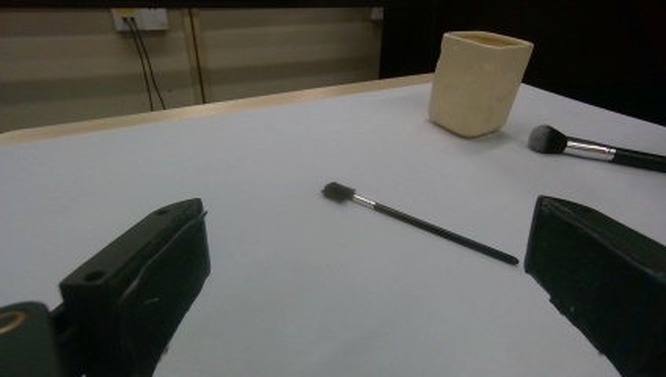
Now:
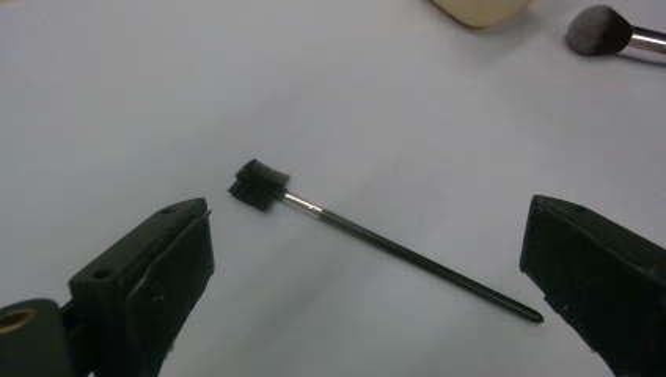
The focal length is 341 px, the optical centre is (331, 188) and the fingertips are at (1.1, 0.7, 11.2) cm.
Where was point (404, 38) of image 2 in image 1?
[422, 140]
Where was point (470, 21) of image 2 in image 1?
[462, 132]
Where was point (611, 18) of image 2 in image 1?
[551, 130]
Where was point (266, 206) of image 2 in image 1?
[342, 201]
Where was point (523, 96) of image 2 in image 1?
[501, 168]
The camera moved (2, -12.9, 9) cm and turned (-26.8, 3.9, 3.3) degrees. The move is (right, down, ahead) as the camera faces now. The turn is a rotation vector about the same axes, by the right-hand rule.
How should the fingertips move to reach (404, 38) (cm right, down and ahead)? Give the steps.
In image 1: (422, 140)
Lens distortion: small
With the camera's turn undone = (422, 140) rotated by (26.8, -3.9, -3.3) degrees = (405, -52)
Disparity in y = -52 - 38 = -90 px
Pixels from centre = -52 - 188 = -240 px
Depth = (focal length * move down - pixels from centre * move ahead) / disparity = (341 * (-12.9) - (-240) * 9) / (-90) = (-4398.9 - (-2160)) / (-90) = -2238.9 / (-90) = 24.9 cm
Right of the camera = (x - centre x) * depth / focal length = (404 - 331) * 24.9 / 341 = 5.3 cm
Down from the camera = (y - centre y) * depth / focal length = (38 - 188) * 24.9 / 341 = -11.0 cm
From the fingertips = (right, down, depth) - fingertips = (5.3, -11.0, 24.9) - (1.1, 0.7, 11.2) = (4.2, -11.7, 13.7) cm
If I closed now, would that point be between the fingertips? no
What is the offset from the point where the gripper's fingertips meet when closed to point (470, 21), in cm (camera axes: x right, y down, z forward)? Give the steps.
In image 1: (462, 132)
Lens distortion: small
With the camera's turn undone = (462, 132) rotated by (26.8, -3.9, -3.3) degrees = (452, -66)
Disparity in y = -66 - 21 = -87 px
Pixels from centre = -66 - 188 = -254 px
Depth = (focal length * move down - pixels from centre * move ahead) / disparity = (341 * (-12.9) - (-254) * 9) / (-87) = (-4398.9 - (-2286)) / (-87) = -2112.9 / (-87) = 24.3 cm
Right of the camera = (x - centre x) * depth / focal length = (470 - 331) * 24.3 / 341 = 9.9 cm
Down from the camera = (y - centre y) * depth / focal length = (21 - 188) * 24.3 / 341 = -11.9 cm
From the fingertips = (right, down, depth) - fingertips = (9.9, -11.9, 24.3) - (1.1, 0.7, 11.2) = (8.8, -12.6, 13.1) cm
If I closed now, would that point be between the fingertips? no
